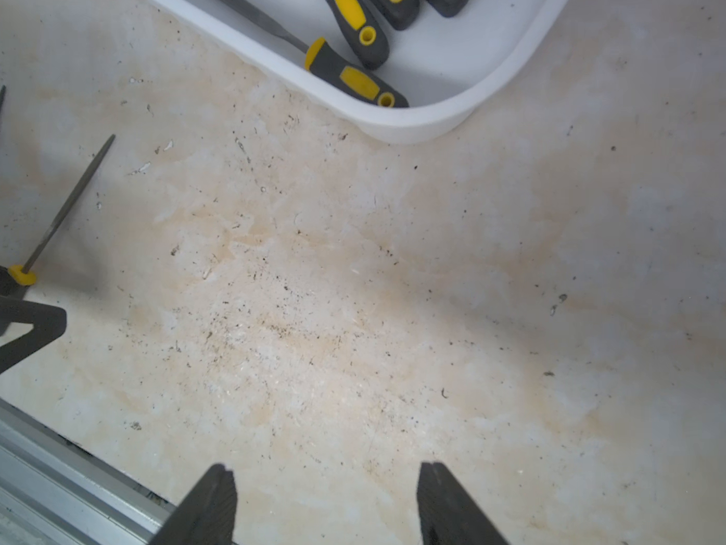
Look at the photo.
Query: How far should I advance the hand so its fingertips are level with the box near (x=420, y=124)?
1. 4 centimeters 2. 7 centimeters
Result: 2. 7 centimeters
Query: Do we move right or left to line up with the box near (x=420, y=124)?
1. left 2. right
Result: 2. right
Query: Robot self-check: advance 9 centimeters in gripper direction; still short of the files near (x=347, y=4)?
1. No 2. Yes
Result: 2. Yes
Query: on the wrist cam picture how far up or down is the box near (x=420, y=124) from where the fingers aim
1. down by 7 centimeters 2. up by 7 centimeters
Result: 2. up by 7 centimeters
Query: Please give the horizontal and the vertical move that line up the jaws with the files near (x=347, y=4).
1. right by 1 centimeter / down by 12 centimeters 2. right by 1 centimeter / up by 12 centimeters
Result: 2. right by 1 centimeter / up by 12 centimeters
